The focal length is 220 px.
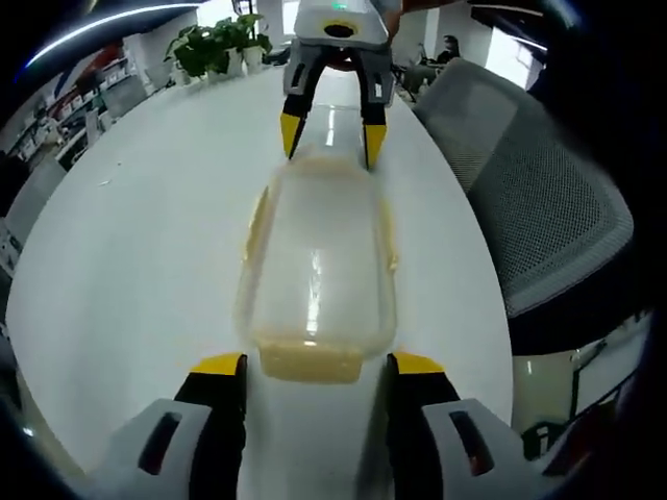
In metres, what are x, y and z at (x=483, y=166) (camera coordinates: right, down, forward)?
(0.210, -0.117, 0.230)

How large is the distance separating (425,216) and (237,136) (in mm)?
286

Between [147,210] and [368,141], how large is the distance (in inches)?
10.69

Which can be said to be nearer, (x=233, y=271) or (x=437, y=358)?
(x=437, y=358)

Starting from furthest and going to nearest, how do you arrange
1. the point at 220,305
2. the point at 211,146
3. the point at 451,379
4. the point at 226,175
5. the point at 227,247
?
the point at 211,146 > the point at 226,175 > the point at 227,247 > the point at 220,305 > the point at 451,379

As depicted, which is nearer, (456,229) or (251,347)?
(251,347)

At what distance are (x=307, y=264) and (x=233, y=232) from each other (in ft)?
0.25

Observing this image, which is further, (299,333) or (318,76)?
(318,76)

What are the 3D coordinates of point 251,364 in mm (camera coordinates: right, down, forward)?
(-51, 73, 125)

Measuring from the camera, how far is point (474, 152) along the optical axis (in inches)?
9.68

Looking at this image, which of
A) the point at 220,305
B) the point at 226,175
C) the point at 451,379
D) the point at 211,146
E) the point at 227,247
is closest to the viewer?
the point at 451,379

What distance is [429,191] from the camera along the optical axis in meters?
0.22

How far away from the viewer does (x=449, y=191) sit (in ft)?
0.72

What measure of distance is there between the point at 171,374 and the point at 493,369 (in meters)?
0.25

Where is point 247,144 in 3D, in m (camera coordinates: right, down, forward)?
(-0.114, -0.151, 0.268)

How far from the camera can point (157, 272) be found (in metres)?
0.16

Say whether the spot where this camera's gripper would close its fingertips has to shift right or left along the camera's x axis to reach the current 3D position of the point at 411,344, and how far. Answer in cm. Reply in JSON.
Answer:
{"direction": "right", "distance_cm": 5.9}

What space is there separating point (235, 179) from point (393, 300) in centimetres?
20.5

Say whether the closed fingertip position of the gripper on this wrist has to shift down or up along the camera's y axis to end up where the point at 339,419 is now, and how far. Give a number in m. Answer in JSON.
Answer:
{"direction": "down", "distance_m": 0.053}

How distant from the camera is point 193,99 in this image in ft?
1.57

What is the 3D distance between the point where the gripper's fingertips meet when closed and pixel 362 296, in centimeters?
4.3

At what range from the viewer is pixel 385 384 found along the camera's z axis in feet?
0.40

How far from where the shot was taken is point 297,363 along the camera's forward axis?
0.381ft

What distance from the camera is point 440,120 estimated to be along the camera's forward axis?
319 mm

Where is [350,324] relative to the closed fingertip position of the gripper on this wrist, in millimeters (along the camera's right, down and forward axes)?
(17, -2, 17)

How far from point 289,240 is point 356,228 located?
58 millimetres

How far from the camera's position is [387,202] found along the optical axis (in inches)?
8.06
